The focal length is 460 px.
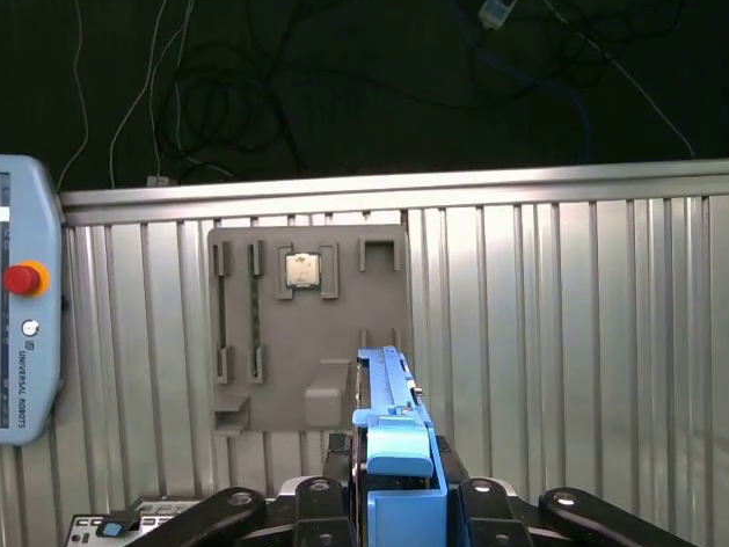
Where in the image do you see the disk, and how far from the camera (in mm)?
(384, 400), 168 mm

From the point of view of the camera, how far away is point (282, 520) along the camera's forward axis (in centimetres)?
10.4

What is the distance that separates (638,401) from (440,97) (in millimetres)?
1042

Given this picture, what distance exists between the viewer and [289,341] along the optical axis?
19.12 inches

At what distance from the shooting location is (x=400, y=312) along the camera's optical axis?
484mm

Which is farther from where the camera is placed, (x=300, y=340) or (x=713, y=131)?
(x=713, y=131)

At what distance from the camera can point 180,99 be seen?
52.25 inches

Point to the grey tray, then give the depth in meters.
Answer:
[343,330], 0.484 meters

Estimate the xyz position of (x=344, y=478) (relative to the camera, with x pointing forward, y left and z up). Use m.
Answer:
(0.123, 0.005, -0.055)

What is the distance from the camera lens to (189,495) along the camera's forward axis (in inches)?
19.73

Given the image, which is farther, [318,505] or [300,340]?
[300,340]

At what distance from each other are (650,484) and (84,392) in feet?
2.07

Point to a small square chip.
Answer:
(303, 270)

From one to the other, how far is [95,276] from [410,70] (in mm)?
1084

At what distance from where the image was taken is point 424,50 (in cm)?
130.2

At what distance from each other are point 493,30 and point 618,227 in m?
1.04

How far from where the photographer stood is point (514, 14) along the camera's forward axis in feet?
4.24

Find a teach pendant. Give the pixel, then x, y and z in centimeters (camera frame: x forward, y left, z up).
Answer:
[19,307], at (46.0, 35.0, -3.5)

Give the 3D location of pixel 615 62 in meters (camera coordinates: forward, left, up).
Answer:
(1.296, -0.717, 0.603)

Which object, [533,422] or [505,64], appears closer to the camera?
[533,422]

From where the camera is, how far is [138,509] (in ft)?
1.26
